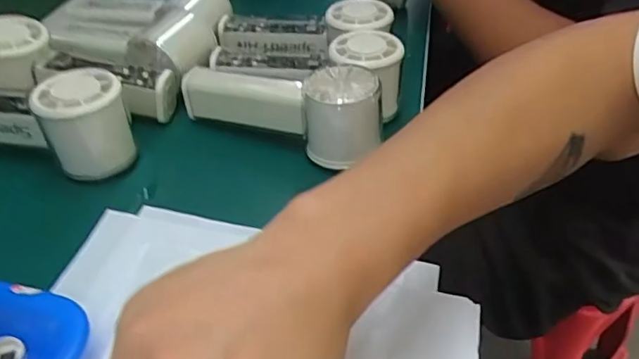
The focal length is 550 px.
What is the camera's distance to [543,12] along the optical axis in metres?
0.48

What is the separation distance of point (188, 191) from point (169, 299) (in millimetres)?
235

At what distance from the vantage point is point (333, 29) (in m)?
0.46

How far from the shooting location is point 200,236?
1.121 feet

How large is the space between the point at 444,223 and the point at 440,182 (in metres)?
0.02

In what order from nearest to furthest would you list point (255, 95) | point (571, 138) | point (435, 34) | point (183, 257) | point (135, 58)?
point (571, 138), point (183, 257), point (255, 95), point (135, 58), point (435, 34)

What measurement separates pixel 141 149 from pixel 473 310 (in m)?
0.27

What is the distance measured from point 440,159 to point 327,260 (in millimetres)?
72

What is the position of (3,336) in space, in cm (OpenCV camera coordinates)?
(-16.1, 8.0, 28.2)

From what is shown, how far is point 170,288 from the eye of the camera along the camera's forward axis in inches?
7.68

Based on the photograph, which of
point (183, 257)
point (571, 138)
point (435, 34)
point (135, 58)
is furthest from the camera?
point (435, 34)

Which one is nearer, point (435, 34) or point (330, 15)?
point (330, 15)

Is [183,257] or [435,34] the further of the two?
[435,34]

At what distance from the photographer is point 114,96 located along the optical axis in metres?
0.37

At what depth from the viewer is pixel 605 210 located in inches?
21.87

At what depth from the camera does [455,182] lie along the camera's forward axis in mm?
243

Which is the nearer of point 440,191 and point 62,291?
point 440,191

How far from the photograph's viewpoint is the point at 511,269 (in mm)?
585

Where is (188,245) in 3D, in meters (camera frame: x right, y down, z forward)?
(-0.079, 0.040, 0.334)

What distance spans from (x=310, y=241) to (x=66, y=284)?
19.4 centimetres

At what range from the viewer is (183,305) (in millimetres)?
186

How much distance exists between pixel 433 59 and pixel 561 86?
31.2 centimetres

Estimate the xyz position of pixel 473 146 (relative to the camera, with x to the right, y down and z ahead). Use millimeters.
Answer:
(68, -15, 245)
